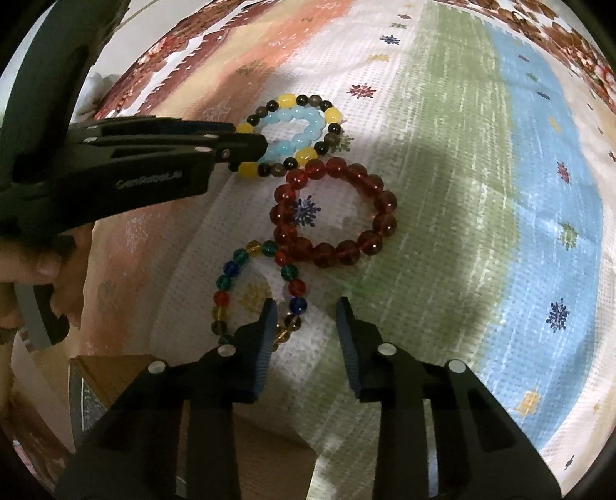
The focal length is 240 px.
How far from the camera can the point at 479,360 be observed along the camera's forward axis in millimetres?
94

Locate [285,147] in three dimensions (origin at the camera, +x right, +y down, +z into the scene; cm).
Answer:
(-1.6, -7.1, 15.5)

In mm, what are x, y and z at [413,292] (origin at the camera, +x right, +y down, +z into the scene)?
(56, 23, 114)

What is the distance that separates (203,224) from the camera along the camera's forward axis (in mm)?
154

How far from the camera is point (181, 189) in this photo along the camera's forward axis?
2.83 inches

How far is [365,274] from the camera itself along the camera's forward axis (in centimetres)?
12.3

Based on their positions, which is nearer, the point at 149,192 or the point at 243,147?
the point at 149,192

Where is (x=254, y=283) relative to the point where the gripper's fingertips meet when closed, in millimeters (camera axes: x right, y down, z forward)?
(-33, -16, 6)

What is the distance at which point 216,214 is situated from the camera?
154 millimetres

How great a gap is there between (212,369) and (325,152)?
0.140 m

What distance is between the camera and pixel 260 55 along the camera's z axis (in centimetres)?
20.6

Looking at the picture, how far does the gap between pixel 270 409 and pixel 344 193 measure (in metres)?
0.137

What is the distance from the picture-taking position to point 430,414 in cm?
9.2

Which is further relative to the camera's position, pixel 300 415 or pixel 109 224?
pixel 109 224

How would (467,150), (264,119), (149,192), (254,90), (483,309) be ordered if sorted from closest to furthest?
(149,192) < (483,309) < (467,150) < (264,119) < (254,90)

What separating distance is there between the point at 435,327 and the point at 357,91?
180mm

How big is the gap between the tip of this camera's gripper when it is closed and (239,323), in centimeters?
4.2

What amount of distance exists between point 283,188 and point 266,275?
0.054 meters

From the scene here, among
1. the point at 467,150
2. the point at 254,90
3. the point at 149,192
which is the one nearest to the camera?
the point at 149,192

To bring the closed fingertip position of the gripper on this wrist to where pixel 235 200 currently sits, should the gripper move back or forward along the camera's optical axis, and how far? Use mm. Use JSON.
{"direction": "forward", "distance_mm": 25}

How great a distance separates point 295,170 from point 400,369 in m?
0.126

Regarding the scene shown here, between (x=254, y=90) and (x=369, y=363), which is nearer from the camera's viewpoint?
(x=369, y=363)

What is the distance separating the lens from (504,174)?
0.378ft

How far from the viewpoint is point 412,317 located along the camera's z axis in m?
0.111

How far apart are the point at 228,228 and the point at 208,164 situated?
7.6 cm

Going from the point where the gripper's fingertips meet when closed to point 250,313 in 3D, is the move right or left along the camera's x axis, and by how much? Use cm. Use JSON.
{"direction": "left", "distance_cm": 3.5}

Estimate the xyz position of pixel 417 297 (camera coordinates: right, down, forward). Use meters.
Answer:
(0.057, 0.025, 0.114)
